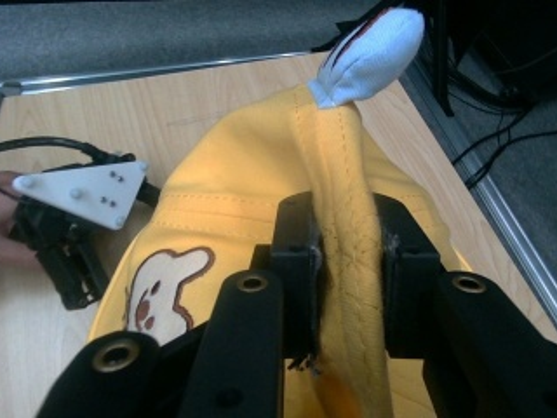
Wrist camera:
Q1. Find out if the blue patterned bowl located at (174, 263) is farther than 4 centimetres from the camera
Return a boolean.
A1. I'd need a view that shows the blue patterned bowl, and this one doesn't.

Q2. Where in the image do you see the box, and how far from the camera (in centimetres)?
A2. I don't see the box anywhere in the frame.

